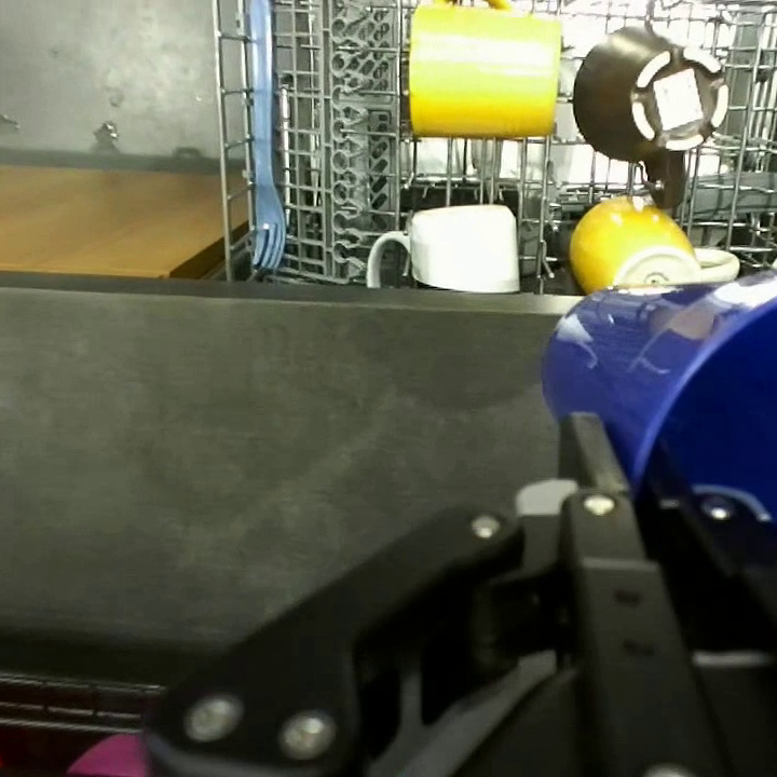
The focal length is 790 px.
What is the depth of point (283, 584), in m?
0.474
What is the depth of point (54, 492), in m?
0.447
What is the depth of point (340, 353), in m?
0.421
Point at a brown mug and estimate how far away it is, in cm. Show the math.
Position in the image: (627, 91)
Edges: (616, 159), (677, 43)
Size in pixels = sqrt((677 - 616)^2 + (159 - 43)^2) = 131 px
Physical size ≈ 8.1 cm
Depth = focal length * physical size / size in pixels = 790 * 8.1 / 131 = 48.8 cm
